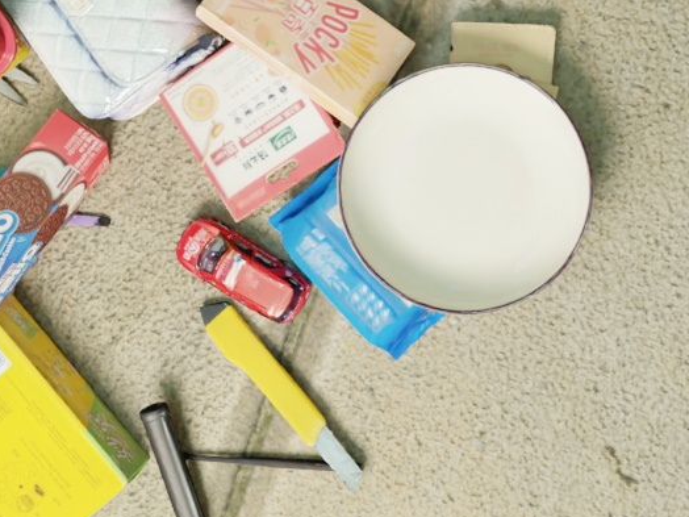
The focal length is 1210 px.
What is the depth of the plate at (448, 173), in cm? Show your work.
Edges: (337, 188), (591, 188)
Real span across the line of sight ≈ 19.5 cm
Span in pixels = 591 − 337 = 254 px
Depth = focal length × real span ÷ span in pixels = 1210 × 19.5 ÷ 254 = 92.9 cm
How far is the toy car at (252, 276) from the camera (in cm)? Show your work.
Edges: (182, 232), (302, 307)
Real span across the line of sight ≈ 11.9 cm
Span in pixels = √((302 − 182)² + (307 − 232)²) = 142 px
Depth = focal length × real span ÷ span in pixels = 1210 × 11.9 ÷ 142 = 101.4 cm
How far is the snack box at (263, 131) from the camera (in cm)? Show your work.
Edges: (209, 56), (294, 187)
Real span across the line of sight ≈ 12.9 cm
Span in pixels = √((294 − 209)² + (187 − 56)²) = 156 px
Depth = focal length × real span ÷ span in pixels = 1210 × 12.9 ÷ 156 = 100.1 cm
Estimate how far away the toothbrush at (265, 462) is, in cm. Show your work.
Edges: (182, 456), (328, 465)
Real span across the line of sight ≈ 12.7 cm
Span in pixels = √((328 − 182)² + (465 − 456)²) = 146 px
Depth = focal length × real span ÷ span in pixels = 1210 × 12.7 ÷ 146 = 105.3 cm
